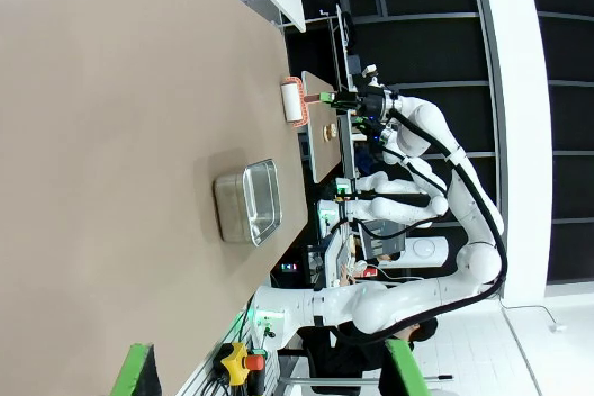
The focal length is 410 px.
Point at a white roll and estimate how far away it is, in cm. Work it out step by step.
Position in the image: (291, 97)
Endpoints: (289, 83), (295, 122)
Apparent size = sqrt((295 - 289)^2 + (122 - 83)^2) = 39 px
Actual size: about 11.0 cm
Distance from the camera = focal length * actual size / apparent size = 410 * 11.0 / 39 = 115.6 cm
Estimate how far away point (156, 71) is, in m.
0.472
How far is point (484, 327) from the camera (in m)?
3.673
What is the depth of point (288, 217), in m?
1.034
